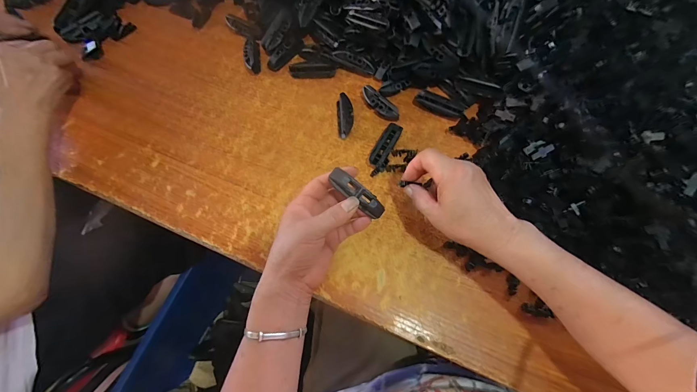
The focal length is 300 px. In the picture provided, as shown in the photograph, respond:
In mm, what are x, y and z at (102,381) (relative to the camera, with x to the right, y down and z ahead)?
(-531, 400, 643)

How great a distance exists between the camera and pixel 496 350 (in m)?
0.341

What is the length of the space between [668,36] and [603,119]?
102mm

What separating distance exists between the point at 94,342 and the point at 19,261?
305 millimetres

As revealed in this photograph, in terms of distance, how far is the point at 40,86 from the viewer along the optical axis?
0.399m

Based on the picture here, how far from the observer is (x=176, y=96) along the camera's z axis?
0.473 meters

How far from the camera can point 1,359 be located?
1.360 feet

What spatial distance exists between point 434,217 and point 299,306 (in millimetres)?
169

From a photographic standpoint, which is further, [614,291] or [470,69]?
[470,69]

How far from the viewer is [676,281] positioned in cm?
33.6

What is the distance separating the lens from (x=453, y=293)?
36.3 centimetres

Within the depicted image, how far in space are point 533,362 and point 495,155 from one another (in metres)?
0.252

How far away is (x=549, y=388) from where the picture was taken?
1.085 feet

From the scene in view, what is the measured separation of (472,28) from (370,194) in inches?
11.47

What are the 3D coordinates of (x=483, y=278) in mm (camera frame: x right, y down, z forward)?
(167, 102, 369)

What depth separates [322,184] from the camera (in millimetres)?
349

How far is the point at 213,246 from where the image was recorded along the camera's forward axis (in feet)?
1.264

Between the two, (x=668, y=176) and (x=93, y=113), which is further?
(x=93, y=113)

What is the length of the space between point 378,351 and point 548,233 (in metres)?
0.267

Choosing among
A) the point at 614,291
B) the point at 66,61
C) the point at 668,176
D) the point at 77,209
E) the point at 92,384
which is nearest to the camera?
the point at 614,291

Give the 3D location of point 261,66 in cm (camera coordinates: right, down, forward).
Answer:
(-14.2, -21.3, 49.1)

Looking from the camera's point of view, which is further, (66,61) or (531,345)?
(66,61)

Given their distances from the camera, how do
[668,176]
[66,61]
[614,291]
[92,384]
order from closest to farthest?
[614,291] < [668,176] < [66,61] < [92,384]
